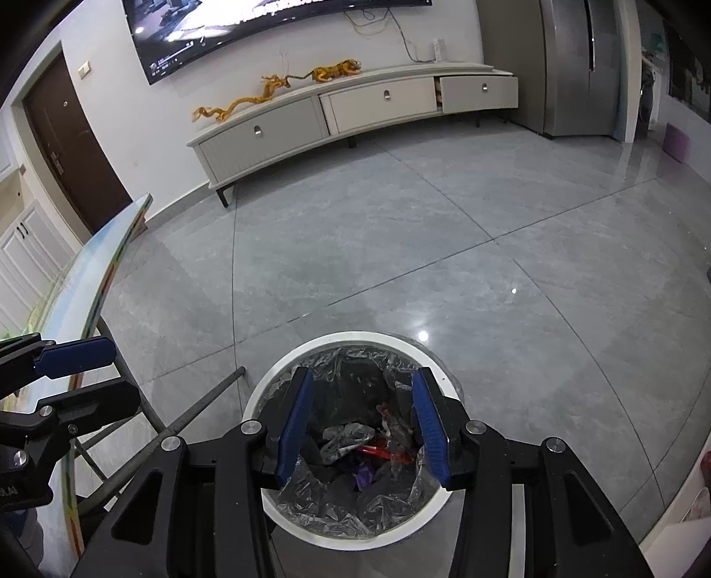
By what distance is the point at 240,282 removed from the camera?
85.0 cm

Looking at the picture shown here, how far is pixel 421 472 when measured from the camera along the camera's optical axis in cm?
20.8

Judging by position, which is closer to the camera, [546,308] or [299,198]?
[546,308]

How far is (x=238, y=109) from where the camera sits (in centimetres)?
108.6

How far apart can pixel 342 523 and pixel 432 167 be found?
1.197 meters

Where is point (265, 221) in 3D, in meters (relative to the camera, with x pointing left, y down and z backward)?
(0.361, -0.272, -1.054)

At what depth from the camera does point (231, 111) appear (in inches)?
41.66

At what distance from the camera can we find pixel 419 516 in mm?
178

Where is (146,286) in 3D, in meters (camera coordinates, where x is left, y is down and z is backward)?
(0.979, -0.024, -1.026)

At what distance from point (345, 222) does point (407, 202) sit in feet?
0.741

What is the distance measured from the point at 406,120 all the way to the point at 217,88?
1011 millimetres

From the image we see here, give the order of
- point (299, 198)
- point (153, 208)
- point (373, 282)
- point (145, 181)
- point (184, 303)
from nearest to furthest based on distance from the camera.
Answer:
point (373, 282) → point (184, 303) → point (299, 198) → point (145, 181) → point (153, 208)

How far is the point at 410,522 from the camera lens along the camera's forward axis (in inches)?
6.92

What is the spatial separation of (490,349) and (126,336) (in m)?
1.275

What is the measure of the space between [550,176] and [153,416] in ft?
4.826

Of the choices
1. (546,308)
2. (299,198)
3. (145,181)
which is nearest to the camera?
(546,308)

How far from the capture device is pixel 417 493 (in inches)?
7.62

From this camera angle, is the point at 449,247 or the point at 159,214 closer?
the point at 449,247

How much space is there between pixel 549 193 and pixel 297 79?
128.1 cm

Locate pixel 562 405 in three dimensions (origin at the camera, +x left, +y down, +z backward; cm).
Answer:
(-41.6, 22.8, -40.6)

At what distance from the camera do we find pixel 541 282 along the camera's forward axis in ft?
1.973

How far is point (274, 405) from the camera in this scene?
3.50 inches

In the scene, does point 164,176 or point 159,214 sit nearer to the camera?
point 164,176
